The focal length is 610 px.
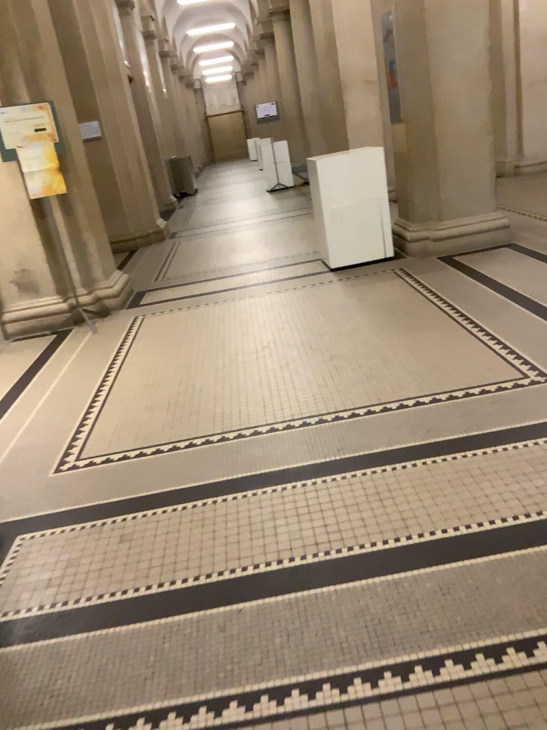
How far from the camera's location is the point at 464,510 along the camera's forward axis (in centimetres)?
210

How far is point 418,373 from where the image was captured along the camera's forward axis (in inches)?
128

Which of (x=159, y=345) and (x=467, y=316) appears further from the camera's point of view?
(x=159, y=345)

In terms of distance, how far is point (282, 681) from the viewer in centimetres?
158

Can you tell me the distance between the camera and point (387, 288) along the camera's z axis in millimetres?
4848

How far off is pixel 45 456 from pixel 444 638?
217 centimetres

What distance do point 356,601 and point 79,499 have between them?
1.35 meters

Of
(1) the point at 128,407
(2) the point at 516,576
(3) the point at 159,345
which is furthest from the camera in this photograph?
(3) the point at 159,345

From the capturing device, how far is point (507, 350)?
332 cm

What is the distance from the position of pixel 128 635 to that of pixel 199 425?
1.37 meters

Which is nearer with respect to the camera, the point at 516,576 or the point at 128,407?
the point at 516,576

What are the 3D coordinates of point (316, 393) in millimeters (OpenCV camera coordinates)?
(220, 162, 3219)

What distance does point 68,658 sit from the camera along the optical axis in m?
1.78

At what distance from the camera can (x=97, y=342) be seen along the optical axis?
4.81 m

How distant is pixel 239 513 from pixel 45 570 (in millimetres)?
720

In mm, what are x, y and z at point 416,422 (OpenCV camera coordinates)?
(640, 268, 2760)

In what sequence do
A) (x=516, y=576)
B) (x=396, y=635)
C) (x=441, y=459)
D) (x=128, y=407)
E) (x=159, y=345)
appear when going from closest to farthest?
(x=396, y=635) < (x=516, y=576) < (x=441, y=459) < (x=128, y=407) < (x=159, y=345)

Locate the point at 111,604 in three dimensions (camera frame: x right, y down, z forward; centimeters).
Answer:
(-53, 78, 196)

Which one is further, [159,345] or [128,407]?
[159,345]

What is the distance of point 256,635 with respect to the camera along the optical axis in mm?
1743

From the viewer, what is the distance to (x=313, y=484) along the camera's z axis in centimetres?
242

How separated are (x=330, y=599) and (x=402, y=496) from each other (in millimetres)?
559

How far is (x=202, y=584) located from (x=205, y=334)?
8.89ft
